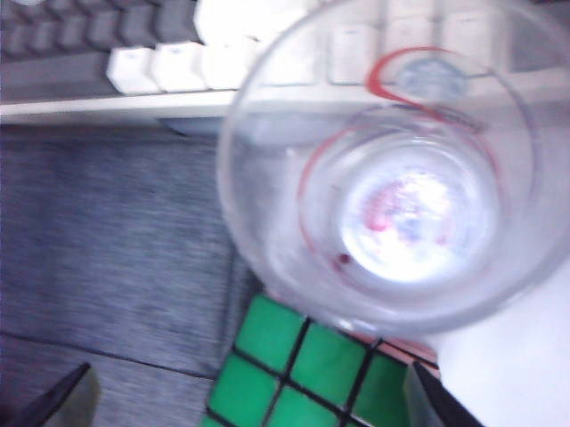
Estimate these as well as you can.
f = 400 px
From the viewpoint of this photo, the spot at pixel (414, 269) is 16.2 centimeters away.
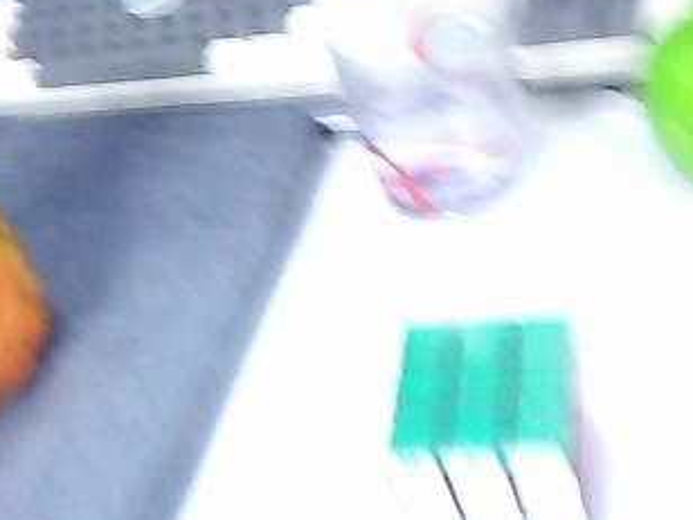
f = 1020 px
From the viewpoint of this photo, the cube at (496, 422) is 31.1 centimeters away.
